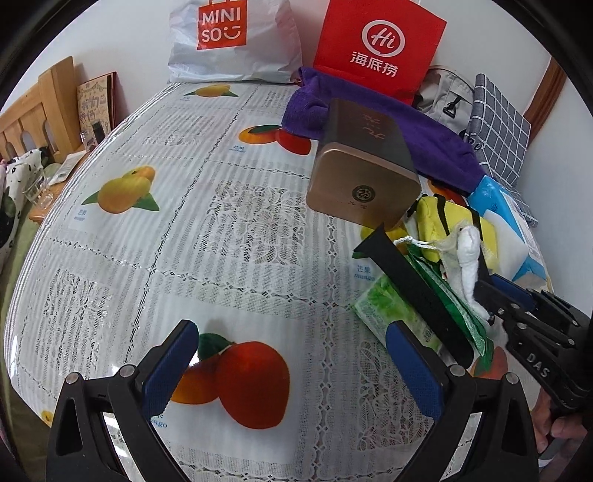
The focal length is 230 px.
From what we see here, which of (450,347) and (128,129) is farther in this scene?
(128,129)

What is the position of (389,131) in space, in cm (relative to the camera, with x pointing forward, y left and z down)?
(17.2, -8.9, -11.6)

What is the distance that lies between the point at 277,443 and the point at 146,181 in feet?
0.752

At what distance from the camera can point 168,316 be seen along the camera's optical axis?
0.123 metres

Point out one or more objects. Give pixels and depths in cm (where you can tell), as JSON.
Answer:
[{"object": "white Miniso bag", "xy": [230, 41]}, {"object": "purple towel", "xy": [437, 148], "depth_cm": 32.9}, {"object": "dark tin box", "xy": [363, 167], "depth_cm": 14.3}, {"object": "red paper bag", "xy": [378, 48]}]

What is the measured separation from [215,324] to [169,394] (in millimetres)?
59

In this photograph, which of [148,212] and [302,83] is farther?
[302,83]

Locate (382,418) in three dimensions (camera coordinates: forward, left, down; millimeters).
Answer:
(114, -59, 105)

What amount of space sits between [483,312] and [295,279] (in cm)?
15.0

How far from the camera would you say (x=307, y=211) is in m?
0.186

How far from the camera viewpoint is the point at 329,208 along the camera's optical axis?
0.183 m

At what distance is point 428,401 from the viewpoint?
0.061 metres

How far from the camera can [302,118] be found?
0.728 feet

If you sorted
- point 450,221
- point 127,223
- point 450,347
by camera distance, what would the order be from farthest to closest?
point 450,221
point 127,223
point 450,347

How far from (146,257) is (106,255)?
0.038 metres

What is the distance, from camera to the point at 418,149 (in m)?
0.232

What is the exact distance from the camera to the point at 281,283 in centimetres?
14.9

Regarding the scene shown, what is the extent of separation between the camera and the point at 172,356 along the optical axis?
3.14 inches
